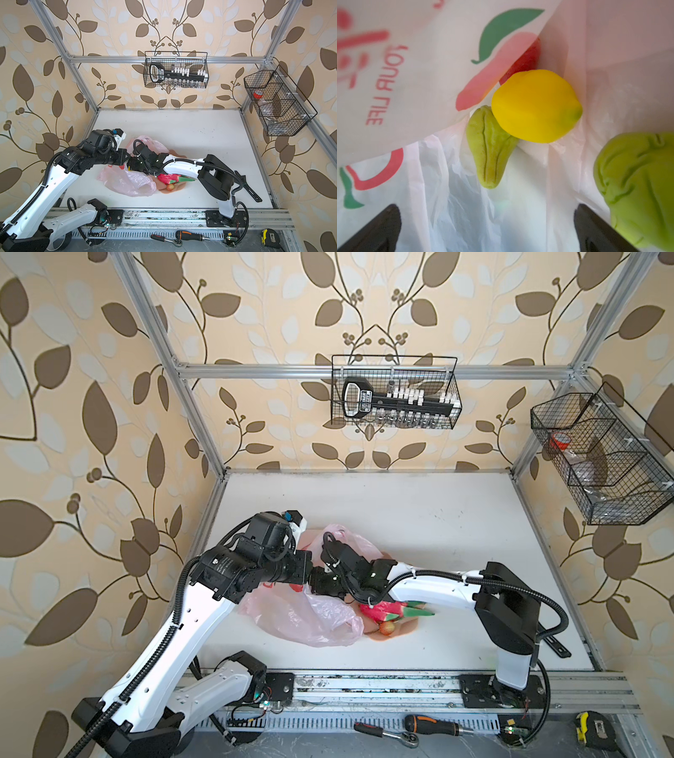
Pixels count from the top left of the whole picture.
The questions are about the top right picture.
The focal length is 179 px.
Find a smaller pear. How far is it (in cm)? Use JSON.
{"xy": [488, 147], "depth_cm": 20.3}
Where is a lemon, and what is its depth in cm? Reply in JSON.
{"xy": [535, 106], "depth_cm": 14.4}
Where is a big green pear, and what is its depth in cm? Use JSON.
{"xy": [668, 194], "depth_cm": 9.2}
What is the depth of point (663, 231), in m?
0.09
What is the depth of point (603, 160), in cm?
12.5
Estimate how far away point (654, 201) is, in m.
0.10
